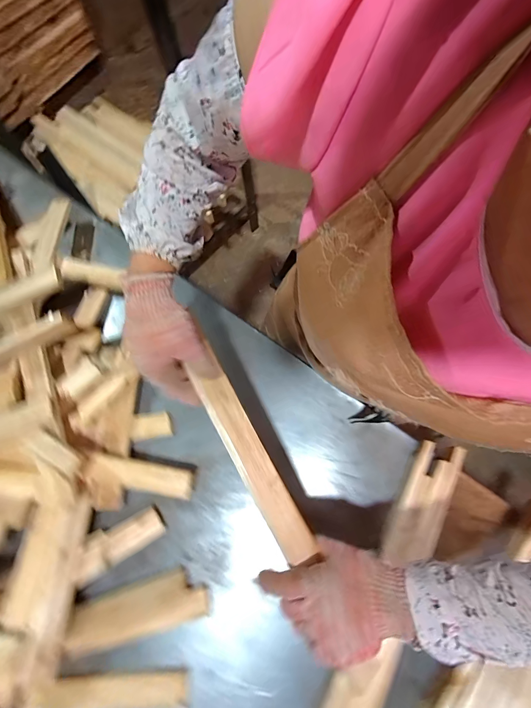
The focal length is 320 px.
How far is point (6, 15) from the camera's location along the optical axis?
140.5 centimetres

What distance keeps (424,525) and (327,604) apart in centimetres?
24.9

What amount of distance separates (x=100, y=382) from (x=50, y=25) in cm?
200.9

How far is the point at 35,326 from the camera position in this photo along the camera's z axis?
0.512 m

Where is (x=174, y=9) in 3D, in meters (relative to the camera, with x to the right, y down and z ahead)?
(-0.487, -1.843, 1.724)

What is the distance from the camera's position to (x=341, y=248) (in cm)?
22.8

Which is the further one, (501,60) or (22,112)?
(22,112)

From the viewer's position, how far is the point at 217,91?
237 mm

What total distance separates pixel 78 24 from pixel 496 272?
2.374 meters

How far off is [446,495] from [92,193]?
3.779ft

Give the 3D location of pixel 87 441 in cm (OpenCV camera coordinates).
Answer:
(-30.7, 15.1, 55.4)

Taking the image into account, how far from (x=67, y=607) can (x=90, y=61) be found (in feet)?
7.976

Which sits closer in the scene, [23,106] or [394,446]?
[394,446]

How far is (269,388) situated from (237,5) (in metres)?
0.495

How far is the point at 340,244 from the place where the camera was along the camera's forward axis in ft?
0.747

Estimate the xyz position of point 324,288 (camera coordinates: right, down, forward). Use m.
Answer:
(0.048, -0.053, 0.262)

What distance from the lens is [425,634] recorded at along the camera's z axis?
11.73 inches

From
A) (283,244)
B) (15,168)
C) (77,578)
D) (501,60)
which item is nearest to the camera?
(501,60)

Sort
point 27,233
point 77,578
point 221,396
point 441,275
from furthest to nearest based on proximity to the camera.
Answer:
point 27,233 > point 77,578 > point 221,396 > point 441,275

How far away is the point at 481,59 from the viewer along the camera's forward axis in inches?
5.14

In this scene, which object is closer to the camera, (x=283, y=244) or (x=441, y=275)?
(x=441, y=275)

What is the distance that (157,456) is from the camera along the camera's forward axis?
57.6 centimetres

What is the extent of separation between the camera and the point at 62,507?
50.9 centimetres
